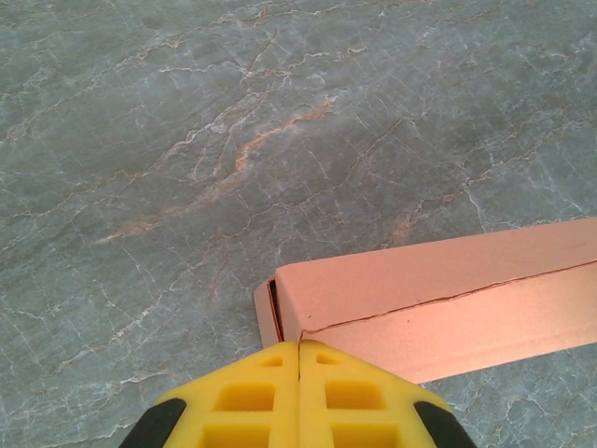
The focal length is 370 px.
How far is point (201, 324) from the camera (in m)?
0.208
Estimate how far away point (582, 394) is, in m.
0.232
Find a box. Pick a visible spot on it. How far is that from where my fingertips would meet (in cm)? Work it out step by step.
Where the fingertips would meet: at (298, 360), depth: about 9.4 cm
Box: at (427, 312), depth: about 10.4 cm
Forward = object depth - fingertip depth = 10.4 - 9.4 = 1.0 cm
Right of the fingertips: about 3.7 cm
Down from the fingertips: about -1.0 cm
Total distance = sqrt(forward^2 + right^2 + down^2) = sqrt(1.0^2 + 3.7^2 + (-1.0)^2) = 4.0 cm
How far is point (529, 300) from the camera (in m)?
0.110
